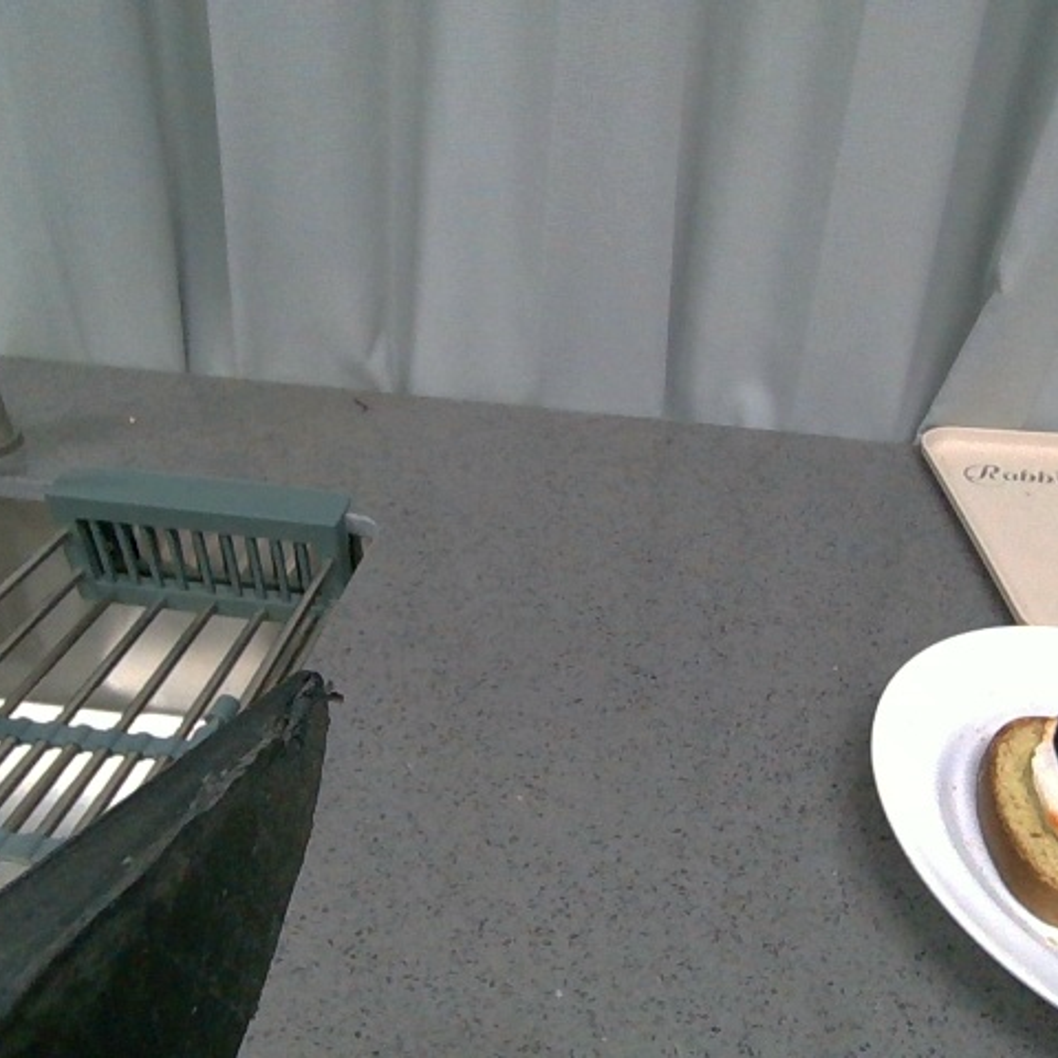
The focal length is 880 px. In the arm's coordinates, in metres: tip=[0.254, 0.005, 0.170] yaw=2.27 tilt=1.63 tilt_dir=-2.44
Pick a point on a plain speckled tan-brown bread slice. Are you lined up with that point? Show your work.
Plain speckled tan-brown bread slice: at (1041, 871)
Going straight down, the gripper lands: below the picture
Gap right in the picture ~ 0.172 m
Gap up in the picture ~ 0.169 m
Picture right, in the arm's axes = (cos(yaw), sin(yaw)) = (cos(2.27), sin(2.27)) = (-0.644, 0.765)
Picture up, in the arm's axes = (-sin(yaw), cos(yaw)) = (-0.765, -0.644)
Move = gap right * picture right + gap up * picture up = 0.172 * (-0.644, 0.765) + 0.169 * (-0.765, -0.644) = (-0.240, 0.023) m
Goal = tip + move = (0.254, 0.005) + (-0.240, 0.023) = (0.014, 0.028) m
Distance to move = sqrt((-0.240)**2 + 0.023**2) = 0.241 m
Lined up (within 0.02 m)? 0.241 >= 0.02, so no
